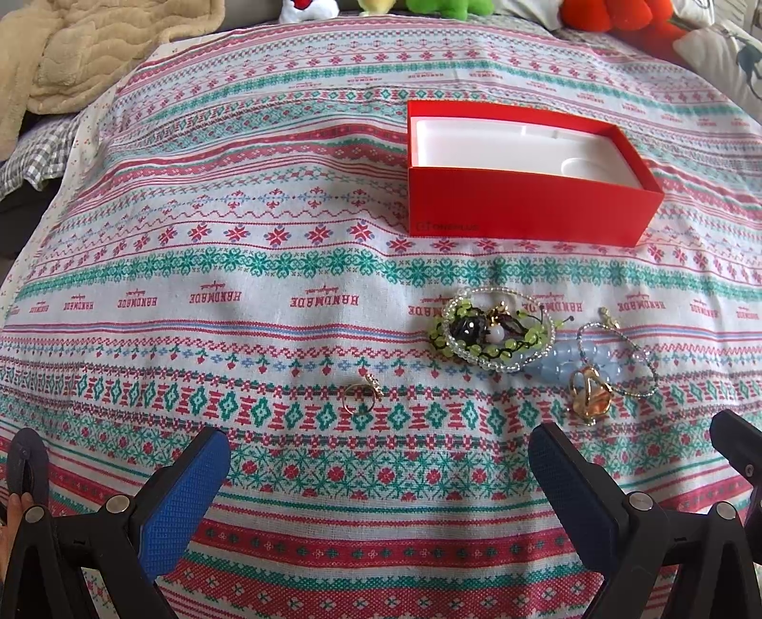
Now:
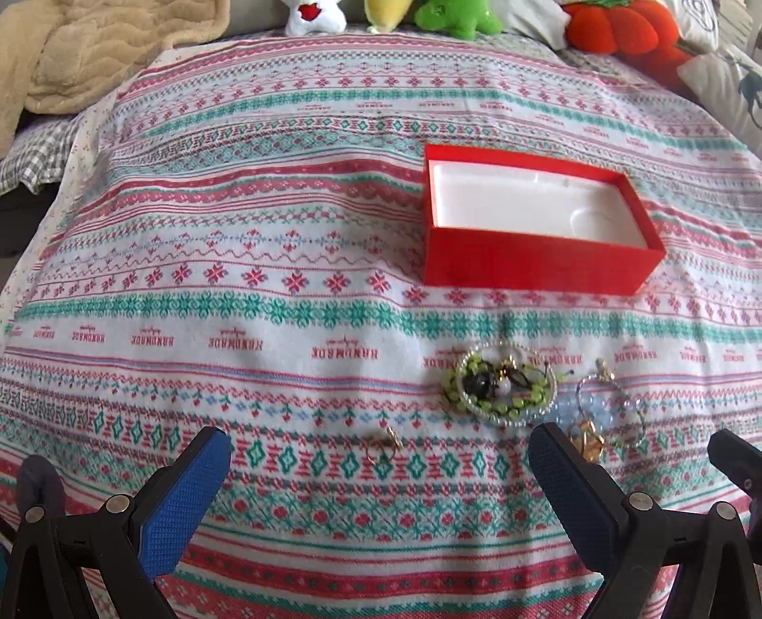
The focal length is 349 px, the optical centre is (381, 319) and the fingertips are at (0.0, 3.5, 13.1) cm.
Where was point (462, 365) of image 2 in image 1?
[450, 310]
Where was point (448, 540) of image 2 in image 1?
[435, 502]
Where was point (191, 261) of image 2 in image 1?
[177, 223]
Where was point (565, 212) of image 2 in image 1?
[555, 161]
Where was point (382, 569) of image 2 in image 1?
[358, 533]
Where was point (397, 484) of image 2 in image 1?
[376, 436]
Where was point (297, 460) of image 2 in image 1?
[271, 412]
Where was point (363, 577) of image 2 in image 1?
[336, 541]
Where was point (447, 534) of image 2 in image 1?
[433, 494]
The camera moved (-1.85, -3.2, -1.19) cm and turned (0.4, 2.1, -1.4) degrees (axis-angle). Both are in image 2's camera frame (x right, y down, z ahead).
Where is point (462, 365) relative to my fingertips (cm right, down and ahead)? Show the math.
Match in image 1: (450, 310)
Lens distortion: small
Without the rotation = (450, 310) rotated by (-0.4, -2.1, 1.4) degrees = (437, 314)
Parallax in y = 314 - 365 = -51 px
Pixels from centre = 314 - 319 = -5 px
Depth = (focal length * move down - pixels from centre * move ahead) / parallax = (349 * (-3.2) - (-5) * (-1.19)) / (-51) = (-1116.8 - 5.95) / (-51) = -1122.75 / (-51) = 22.0 cm
Right of the camera ≈ 5.3 cm
Down from the camera ≈ 3.0 cm
From the fingertips = (right, down, depth) - fingertips = (5.3, 3.0, 22.0) - (0.0, 3.5, 13.1) = (5.3, -0.5, 8.9) cm
Would closing now pinch that exact spot? no
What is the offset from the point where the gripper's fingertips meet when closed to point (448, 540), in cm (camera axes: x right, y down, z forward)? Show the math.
Match in image 1: (435, 502)
Lens distortion: too large to triangulate
Depth by eye ≈ 15.8 cm
Right of the camera ≈ 3.6 cm
Down from the camera ≈ 11.9 cm
From the fingertips = (right, down, depth) - fingertips = (3.6, 11.9, 15.8) - (0.0, 3.5, 13.1) = (3.6, 8.4, 2.7) cm
Would closing now pinch that exact spot? no
